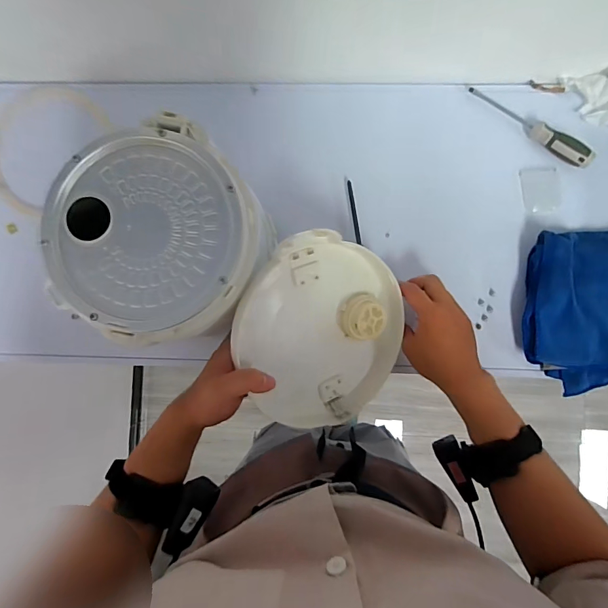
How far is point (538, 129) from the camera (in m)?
0.53
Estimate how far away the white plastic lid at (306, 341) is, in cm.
44.5
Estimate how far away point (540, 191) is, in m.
0.55
